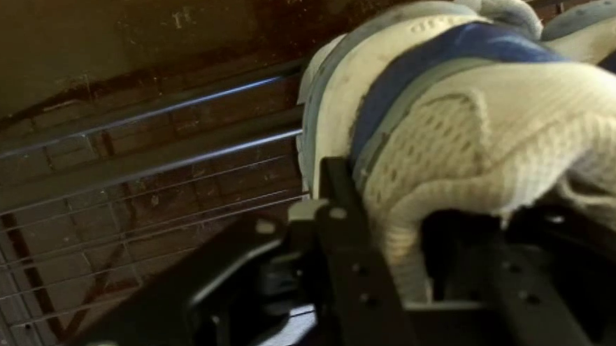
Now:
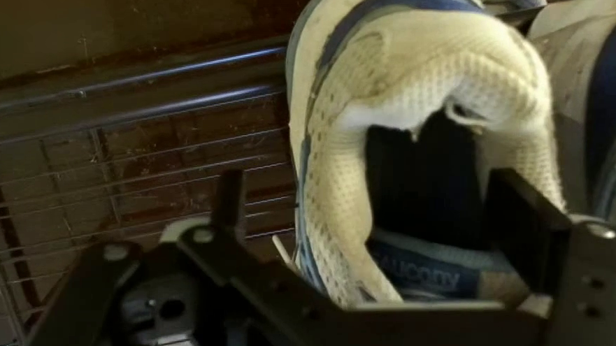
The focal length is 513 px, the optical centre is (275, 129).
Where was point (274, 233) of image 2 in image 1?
hidden
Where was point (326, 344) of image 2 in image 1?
on the gripper
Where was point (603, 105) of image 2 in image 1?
hidden
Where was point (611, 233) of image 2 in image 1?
on the gripper
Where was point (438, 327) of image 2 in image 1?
on the gripper
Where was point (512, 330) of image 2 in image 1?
on the gripper
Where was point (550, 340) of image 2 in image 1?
on the gripper
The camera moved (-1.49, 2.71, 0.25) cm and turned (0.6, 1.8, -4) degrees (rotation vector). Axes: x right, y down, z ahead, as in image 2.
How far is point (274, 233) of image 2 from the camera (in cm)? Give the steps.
Same point in image 1: hidden, so can't triangulate
Depth ~ 61.8 cm
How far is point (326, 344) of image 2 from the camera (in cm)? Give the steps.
Same point in image 1: it moves with the camera, so can't triangulate
Depth ~ 7.8 cm
